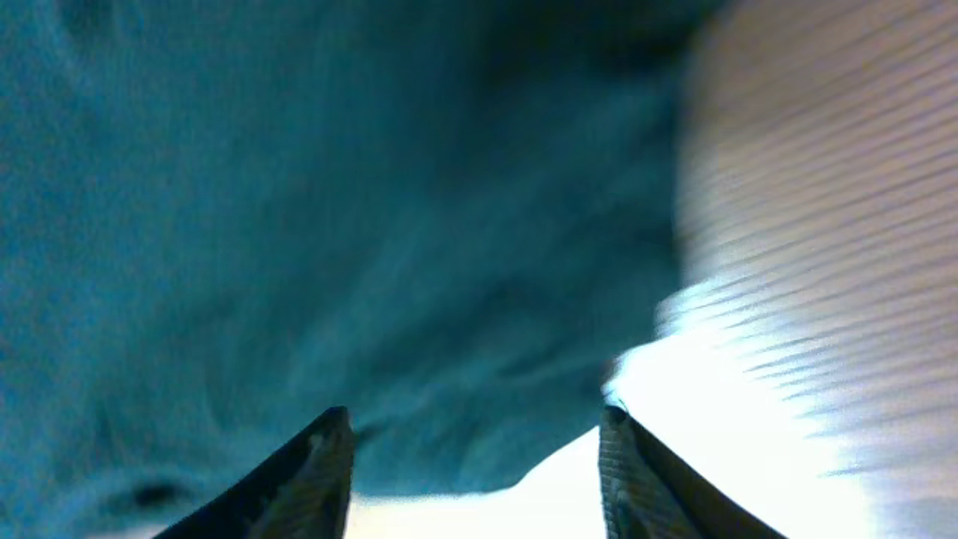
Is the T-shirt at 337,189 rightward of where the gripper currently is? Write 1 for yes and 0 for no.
0
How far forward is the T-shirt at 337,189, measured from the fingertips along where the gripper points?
9.1 cm
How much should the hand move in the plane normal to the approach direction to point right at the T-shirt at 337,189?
left 4.8 cm and up 2.6 cm
